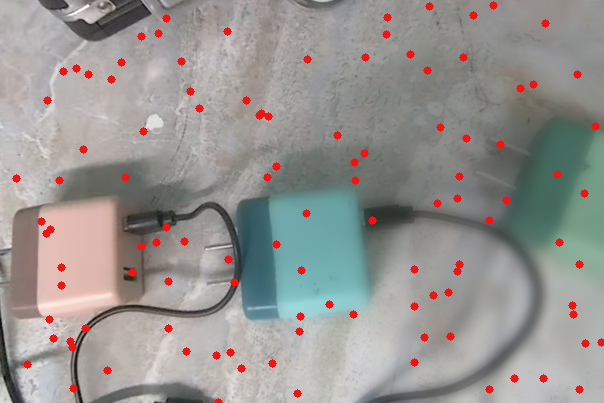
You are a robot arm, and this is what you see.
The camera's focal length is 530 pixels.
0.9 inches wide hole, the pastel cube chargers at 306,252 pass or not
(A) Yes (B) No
B
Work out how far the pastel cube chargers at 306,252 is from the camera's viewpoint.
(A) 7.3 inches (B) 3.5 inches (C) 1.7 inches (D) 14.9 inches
A
